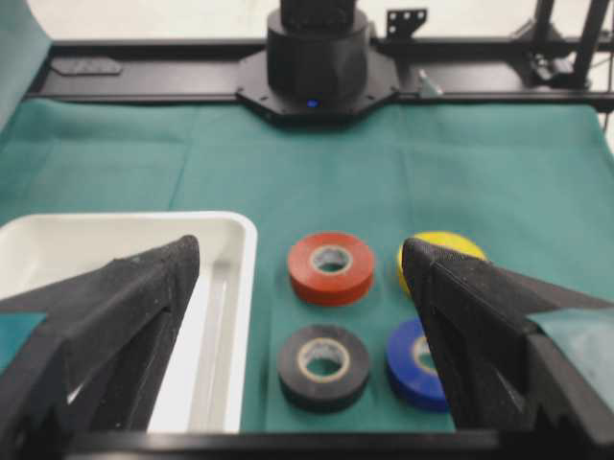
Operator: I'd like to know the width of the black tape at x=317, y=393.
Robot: Approximately 2.6 in
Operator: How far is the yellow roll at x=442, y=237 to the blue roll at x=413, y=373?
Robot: Approximately 6.1 in
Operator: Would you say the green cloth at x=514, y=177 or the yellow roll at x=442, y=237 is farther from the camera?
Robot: The green cloth
